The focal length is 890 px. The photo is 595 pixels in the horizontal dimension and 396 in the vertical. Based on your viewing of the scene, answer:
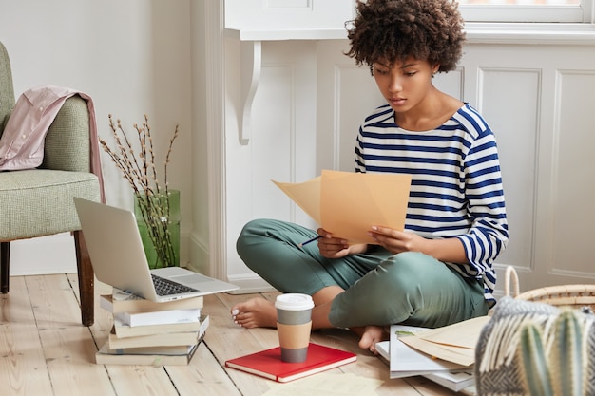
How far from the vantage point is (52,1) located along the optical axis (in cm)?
285

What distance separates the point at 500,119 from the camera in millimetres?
2521

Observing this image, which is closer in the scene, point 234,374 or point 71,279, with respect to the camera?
point 234,374

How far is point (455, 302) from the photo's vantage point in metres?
2.11

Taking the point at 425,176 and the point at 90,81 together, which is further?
the point at 90,81

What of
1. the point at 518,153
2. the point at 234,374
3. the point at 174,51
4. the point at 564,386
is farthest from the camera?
the point at 174,51

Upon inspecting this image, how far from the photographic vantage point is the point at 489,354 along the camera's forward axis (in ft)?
4.11

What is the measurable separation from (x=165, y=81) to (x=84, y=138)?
2.05 feet

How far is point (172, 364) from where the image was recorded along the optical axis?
203 cm

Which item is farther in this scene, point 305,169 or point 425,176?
point 305,169

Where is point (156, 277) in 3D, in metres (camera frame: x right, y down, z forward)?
(-0.35, 0.20, 2.18)

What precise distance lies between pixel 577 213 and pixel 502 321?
52.7 inches

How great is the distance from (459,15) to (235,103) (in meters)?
0.77

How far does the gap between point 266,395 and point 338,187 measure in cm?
48

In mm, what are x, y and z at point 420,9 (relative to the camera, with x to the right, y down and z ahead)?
(292, -447, 2104)

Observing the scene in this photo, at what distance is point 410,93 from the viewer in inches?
84.6

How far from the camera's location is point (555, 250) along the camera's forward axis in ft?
8.24

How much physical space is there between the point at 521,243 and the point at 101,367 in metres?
1.24

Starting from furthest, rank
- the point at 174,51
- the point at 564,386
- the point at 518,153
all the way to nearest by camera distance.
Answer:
the point at 174,51, the point at 518,153, the point at 564,386

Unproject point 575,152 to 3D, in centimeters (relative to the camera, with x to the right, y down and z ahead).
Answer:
(77, -13, 246)

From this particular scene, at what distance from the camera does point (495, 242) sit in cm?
211

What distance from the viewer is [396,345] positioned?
1977 millimetres

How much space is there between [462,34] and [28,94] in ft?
3.99
